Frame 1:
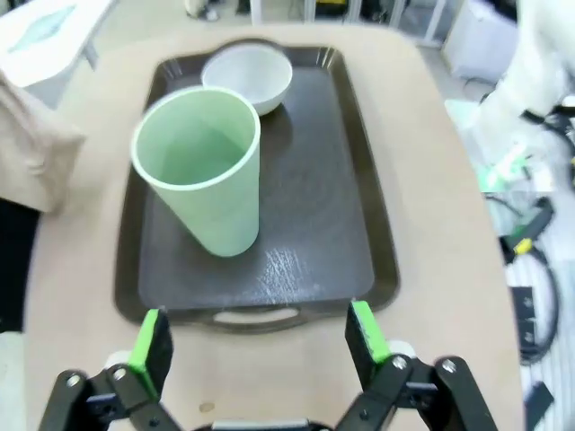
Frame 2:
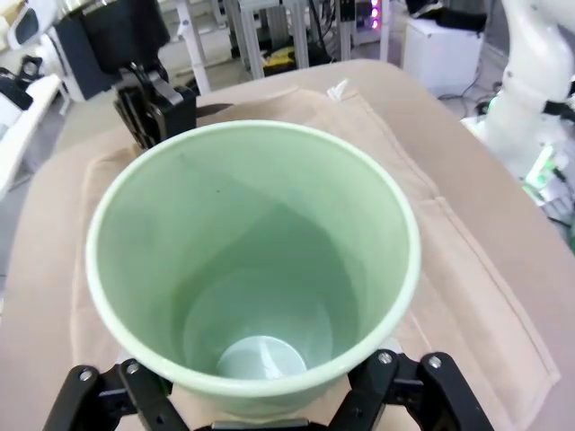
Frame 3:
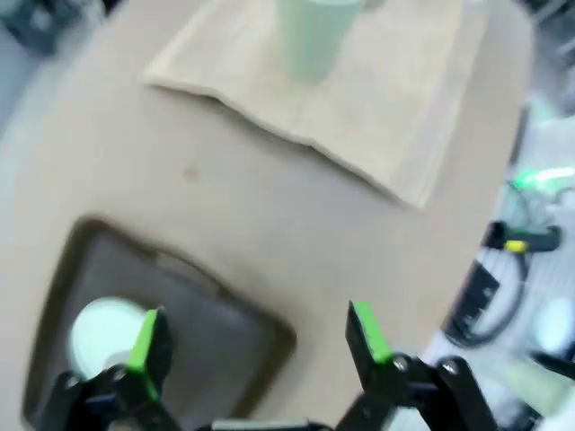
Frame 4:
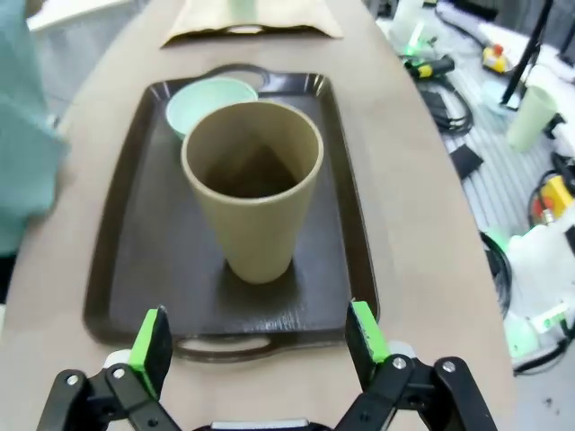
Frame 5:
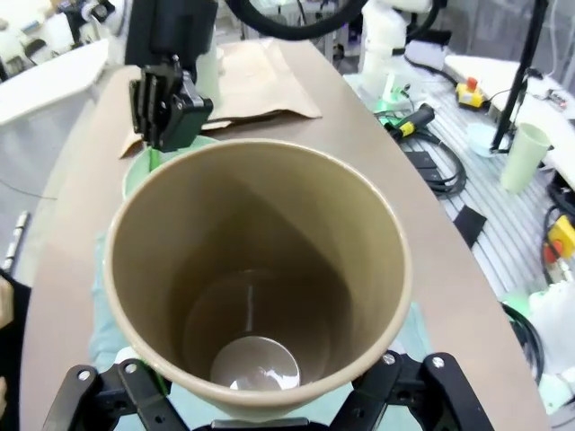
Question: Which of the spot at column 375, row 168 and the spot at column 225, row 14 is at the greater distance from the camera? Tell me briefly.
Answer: I think the spot at column 225, row 14.

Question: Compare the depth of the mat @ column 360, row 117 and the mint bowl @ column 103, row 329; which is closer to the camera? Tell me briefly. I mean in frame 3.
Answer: Pretty sure it's the mint bowl.

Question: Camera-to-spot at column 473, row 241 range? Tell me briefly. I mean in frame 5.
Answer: Approximately 54.4 centimetres.

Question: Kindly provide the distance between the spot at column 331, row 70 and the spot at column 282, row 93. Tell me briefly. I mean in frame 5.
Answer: They're about 18.8 centimetres apart.

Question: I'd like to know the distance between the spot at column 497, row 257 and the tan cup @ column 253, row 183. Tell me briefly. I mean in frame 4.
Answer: They're about 41.9 centimetres apart.

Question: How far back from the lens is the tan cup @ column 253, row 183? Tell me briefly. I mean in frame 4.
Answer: Maybe 28.7 centimetres.

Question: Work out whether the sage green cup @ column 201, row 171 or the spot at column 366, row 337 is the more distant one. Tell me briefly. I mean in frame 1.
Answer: The sage green cup @ column 201, row 171 sits farther back.

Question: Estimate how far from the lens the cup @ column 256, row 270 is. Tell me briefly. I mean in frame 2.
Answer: That's 16.5 centimetres.

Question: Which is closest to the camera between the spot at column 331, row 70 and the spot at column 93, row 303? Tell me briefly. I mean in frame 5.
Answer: The spot at column 93, row 303 is nearer.

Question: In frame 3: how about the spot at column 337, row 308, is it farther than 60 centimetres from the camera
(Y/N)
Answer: N

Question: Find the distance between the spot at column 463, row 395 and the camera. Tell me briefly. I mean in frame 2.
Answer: 7.7 centimetres or so.

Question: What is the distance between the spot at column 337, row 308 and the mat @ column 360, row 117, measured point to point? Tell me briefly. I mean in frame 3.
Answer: Roughly 22.2 centimetres in a straight line.

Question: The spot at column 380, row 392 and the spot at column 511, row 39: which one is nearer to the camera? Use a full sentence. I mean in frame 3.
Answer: It looks like the spot at column 380, row 392 is nearer.

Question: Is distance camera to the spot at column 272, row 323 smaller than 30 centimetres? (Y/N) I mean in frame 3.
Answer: N

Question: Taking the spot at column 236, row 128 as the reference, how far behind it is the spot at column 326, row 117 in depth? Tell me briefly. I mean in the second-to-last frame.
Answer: Roughly 21.1 centimetres.

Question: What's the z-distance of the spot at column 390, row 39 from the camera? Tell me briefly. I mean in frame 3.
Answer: It's about 36.4 centimetres away.

